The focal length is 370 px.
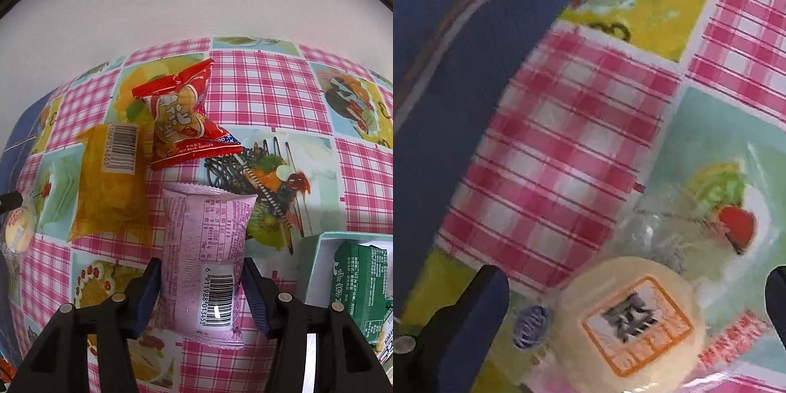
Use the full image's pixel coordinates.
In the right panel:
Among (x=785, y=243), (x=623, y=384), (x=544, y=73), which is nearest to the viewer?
(x=623, y=384)

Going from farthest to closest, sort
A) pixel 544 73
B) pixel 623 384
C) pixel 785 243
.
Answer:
1. pixel 544 73
2. pixel 785 243
3. pixel 623 384

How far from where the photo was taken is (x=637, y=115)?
0.169 metres

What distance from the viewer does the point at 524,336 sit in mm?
117

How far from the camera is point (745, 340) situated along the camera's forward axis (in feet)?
0.348

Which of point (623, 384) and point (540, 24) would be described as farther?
point (540, 24)

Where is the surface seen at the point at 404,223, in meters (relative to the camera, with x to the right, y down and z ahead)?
(-0.092, 0.015, 0.165)

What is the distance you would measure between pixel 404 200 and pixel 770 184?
180 millimetres

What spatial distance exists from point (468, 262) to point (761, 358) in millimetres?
141

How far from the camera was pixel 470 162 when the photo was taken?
0.554ft

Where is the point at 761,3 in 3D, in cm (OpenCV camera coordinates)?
(9.7, -11.1, 17.2)

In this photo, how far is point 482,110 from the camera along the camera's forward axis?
0.173 m

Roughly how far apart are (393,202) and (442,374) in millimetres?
125

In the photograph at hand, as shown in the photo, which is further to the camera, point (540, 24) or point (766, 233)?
point (540, 24)

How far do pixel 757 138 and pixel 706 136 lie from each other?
26 millimetres

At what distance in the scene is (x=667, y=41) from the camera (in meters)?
0.175

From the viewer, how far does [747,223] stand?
15.6 centimetres

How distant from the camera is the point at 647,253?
0.157m

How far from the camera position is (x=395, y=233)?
0.165 m

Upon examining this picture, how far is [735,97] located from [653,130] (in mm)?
47

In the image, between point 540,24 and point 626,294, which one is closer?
point 626,294

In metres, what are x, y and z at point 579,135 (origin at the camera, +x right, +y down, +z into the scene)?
(-0.005, -0.028, 0.168)

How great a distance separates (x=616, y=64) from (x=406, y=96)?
0.381 ft
